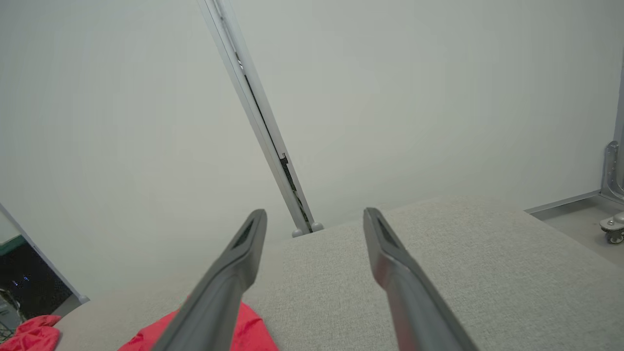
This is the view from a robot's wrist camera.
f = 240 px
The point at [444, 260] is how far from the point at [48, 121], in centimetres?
Around 110.5cm
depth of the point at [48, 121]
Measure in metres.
Around 0.703m
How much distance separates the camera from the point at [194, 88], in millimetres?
Around 673mm
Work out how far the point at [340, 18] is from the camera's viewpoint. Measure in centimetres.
Around 60.5cm
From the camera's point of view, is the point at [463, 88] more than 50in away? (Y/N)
N
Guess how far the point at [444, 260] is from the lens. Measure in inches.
Around 12.8in
